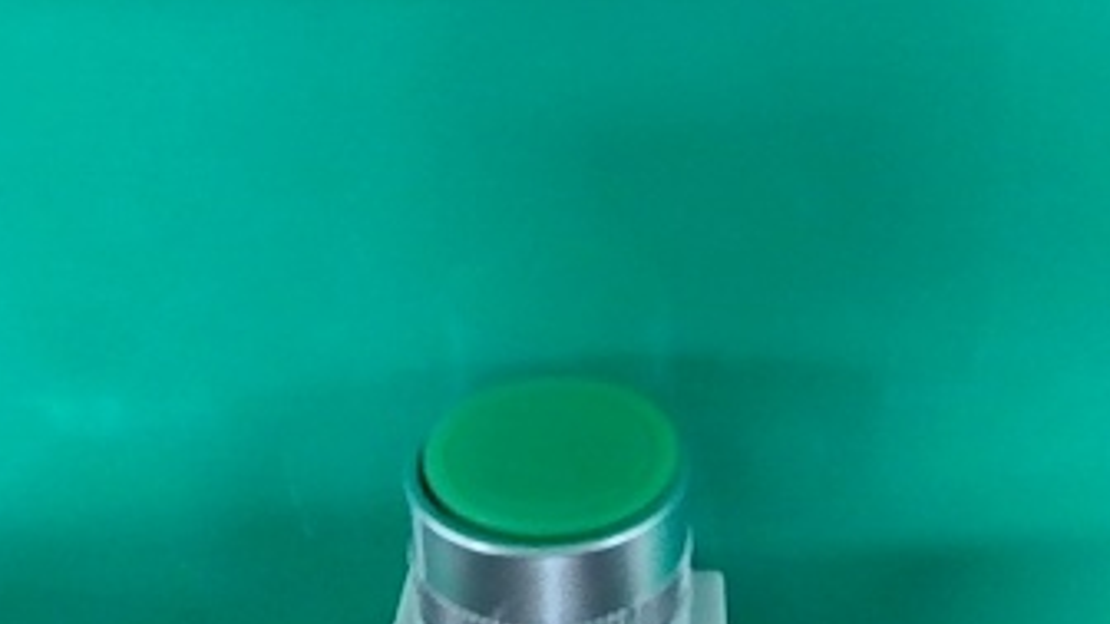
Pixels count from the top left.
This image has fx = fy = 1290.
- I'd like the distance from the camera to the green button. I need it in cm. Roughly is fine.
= 12
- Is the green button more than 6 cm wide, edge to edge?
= No.
